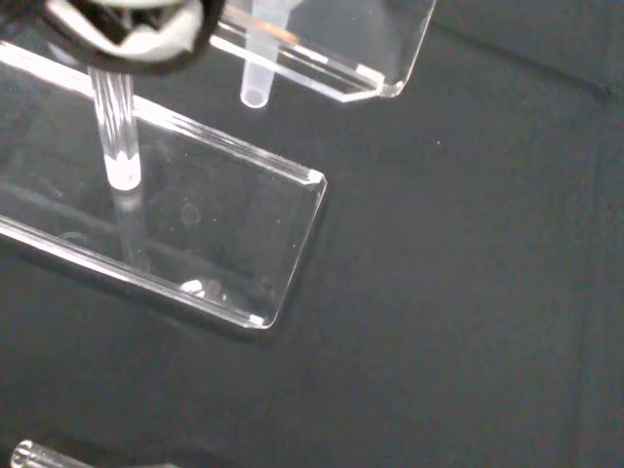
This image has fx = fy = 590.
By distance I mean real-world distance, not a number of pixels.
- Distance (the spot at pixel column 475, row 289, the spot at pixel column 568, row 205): 9cm.
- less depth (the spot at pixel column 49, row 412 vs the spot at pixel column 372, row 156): The spot at pixel column 49, row 412.
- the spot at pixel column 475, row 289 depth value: 34cm.
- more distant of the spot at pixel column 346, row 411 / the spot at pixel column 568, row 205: The spot at pixel column 568, row 205.
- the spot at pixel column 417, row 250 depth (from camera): 34cm.
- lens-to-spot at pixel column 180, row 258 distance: 31cm.
